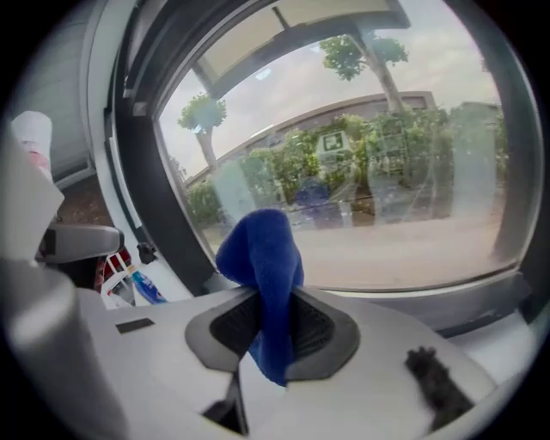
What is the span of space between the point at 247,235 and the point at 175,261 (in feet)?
1.243

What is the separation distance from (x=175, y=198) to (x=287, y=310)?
1.378ft

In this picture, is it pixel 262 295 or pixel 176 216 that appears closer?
pixel 262 295

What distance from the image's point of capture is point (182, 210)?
0.347 meters

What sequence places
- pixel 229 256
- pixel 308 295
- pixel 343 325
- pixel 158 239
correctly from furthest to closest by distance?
1. pixel 158 239
2. pixel 229 256
3. pixel 308 295
4. pixel 343 325

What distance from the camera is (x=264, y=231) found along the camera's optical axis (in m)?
0.100

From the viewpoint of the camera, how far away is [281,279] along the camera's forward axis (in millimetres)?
89

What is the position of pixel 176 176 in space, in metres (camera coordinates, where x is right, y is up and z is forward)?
(-0.308, 0.133, 0.328)

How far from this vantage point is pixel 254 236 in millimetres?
101

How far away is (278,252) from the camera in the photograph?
9.6 cm

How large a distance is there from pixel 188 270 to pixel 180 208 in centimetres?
19.8

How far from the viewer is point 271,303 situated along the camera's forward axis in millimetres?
85

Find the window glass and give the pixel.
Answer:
[388, 172]

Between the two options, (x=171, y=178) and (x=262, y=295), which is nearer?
(x=262, y=295)

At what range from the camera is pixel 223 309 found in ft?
0.205

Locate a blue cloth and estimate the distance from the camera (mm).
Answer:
(262, 259), 95 mm

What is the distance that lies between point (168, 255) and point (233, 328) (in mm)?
389

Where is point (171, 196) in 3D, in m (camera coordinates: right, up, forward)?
(-0.314, 0.071, 0.320)

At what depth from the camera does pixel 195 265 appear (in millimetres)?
371
